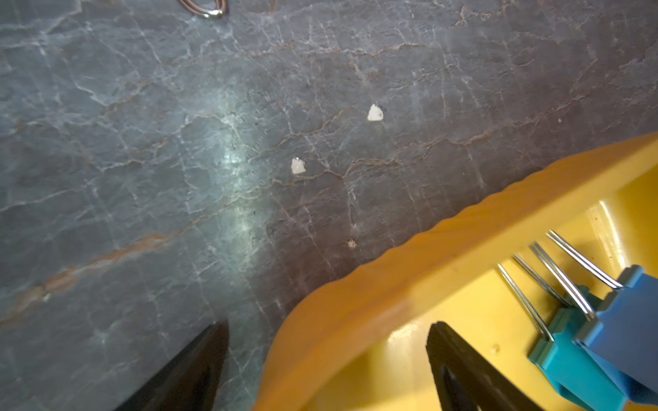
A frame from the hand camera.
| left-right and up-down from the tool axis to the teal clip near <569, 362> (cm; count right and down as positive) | (12.9, 3.8) |
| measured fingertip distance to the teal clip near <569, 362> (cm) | 13.5 |
